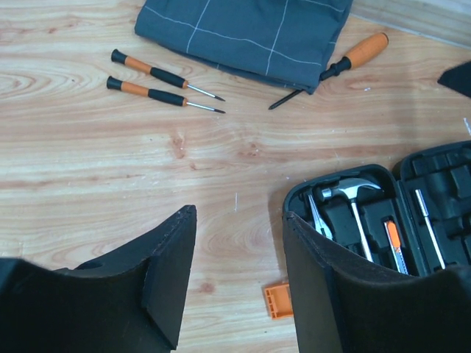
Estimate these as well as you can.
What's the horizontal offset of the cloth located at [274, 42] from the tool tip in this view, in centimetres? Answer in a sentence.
The lateral move that lines the hand up with the cloth located at [274, 42] is 3.6 cm right.
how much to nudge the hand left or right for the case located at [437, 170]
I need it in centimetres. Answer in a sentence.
Compared with the fingertips, the case sits off to the side by 25.8 cm right.
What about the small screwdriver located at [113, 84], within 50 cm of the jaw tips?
yes
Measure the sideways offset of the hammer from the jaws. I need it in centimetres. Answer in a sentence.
Measured left/right from the fingertips, the hammer sits 12.5 cm right.
